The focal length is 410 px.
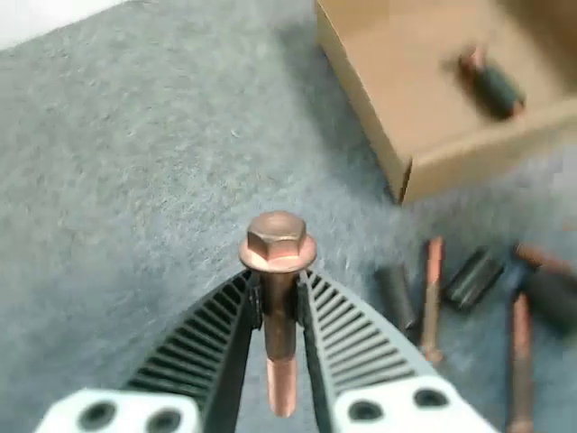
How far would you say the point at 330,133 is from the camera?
293 mm

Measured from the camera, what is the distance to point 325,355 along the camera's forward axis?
0.09 metres

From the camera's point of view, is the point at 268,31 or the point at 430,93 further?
the point at 268,31

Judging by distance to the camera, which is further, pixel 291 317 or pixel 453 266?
pixel 453 266

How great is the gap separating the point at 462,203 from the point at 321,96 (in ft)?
0.42

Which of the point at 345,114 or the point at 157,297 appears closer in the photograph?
the point at 157,297

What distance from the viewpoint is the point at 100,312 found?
266mm

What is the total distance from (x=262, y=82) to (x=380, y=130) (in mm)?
128

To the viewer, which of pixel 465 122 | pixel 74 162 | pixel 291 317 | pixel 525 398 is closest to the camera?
pixel 291 317

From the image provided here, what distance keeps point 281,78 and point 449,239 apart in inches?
6.94

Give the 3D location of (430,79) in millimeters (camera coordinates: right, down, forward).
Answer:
(102, -98, 293)

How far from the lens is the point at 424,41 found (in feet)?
1.01

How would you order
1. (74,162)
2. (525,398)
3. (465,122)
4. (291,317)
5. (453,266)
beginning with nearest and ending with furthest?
(291,317)
(525,398)
(453,266)
(465,122)
(74,162)

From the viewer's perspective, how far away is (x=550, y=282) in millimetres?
225

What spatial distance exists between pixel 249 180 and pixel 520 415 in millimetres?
209

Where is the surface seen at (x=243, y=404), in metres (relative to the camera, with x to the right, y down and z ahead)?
(-0.025, 0.106, 0.230)

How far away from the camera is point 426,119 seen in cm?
28.1

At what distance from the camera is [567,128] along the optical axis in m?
0.22

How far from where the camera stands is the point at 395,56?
12.04 inches

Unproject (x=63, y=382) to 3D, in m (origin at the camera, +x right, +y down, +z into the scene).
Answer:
(-0.138, 0.102, 0.250)

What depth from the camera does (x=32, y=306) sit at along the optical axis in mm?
275

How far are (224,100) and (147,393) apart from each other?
274 millimetres

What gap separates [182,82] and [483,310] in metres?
0.28
